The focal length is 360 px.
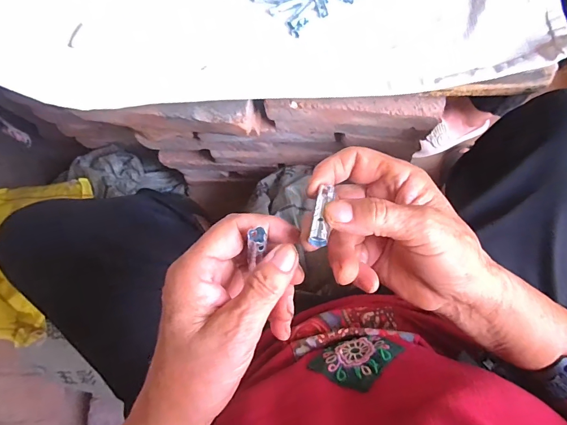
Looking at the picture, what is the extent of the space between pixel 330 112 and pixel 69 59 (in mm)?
311

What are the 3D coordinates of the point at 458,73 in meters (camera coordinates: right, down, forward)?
(0.203, -0.161, 0.400)

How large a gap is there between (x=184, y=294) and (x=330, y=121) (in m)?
0.37

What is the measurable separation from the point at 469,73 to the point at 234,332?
0.38 meters

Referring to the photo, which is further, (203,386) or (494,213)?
(494,213)

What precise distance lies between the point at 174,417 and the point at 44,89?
0.39 m

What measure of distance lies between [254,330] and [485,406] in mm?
156

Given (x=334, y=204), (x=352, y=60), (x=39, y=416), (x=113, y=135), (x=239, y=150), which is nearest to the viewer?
(x=334, y=204)

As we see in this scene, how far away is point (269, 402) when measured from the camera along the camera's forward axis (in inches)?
11.04

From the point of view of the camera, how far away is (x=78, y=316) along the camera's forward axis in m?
0.44

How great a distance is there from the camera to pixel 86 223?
464 mm

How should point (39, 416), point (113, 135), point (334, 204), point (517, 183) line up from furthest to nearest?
1. point (39, 416)
2. point (113, 135)
3. point (517, 183)
4. point (334, 204)

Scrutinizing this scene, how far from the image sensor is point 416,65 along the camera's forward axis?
40.9 centimetres

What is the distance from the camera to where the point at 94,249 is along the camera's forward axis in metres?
0.47

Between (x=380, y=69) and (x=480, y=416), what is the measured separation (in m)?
0.36

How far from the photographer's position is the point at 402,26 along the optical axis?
42.9cm

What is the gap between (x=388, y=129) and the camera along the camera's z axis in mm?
518

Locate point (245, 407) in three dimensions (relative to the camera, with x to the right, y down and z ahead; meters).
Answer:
(-0.028, 0.149, 0.281)

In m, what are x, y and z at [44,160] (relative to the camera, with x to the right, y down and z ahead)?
(-0.695, -0.154, 1.156)

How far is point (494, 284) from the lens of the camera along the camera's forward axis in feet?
0.70

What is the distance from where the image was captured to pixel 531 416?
0.713 ft

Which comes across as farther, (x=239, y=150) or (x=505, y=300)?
(x=239, y=150)

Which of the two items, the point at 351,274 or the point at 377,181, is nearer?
the point at 351,274
